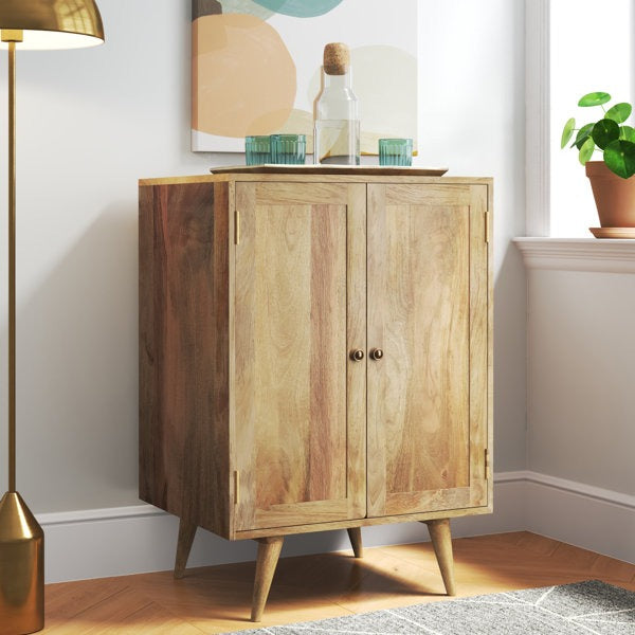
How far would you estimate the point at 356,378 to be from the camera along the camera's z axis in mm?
2879

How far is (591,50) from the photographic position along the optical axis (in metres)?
3.70

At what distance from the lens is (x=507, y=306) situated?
146 inches

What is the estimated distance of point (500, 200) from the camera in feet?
12.1

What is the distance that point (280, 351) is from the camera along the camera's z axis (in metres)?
2.78

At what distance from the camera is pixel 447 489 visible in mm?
3012

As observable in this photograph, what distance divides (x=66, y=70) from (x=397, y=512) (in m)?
1.42

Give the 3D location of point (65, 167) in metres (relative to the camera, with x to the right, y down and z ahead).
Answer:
(-0.66, -0.39, 3.06)

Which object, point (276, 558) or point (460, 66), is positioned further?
point (460, 66)

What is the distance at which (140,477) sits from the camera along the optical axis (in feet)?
10.4

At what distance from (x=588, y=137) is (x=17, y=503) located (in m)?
1.88

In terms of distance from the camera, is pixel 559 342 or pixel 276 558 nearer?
pixel 276 558

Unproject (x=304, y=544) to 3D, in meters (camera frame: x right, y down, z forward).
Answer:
(-0.04, 0.66, 3.41)

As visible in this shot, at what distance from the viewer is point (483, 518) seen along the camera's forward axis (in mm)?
3668

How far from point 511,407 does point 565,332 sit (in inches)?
12.3

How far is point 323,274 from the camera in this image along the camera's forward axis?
2.82 metres

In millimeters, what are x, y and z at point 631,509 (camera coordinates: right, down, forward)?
(891, 545, 3334)

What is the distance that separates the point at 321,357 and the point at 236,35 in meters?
0.96

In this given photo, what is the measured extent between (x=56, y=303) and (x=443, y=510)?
3.74 feet

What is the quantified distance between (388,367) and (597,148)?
47.0 inches
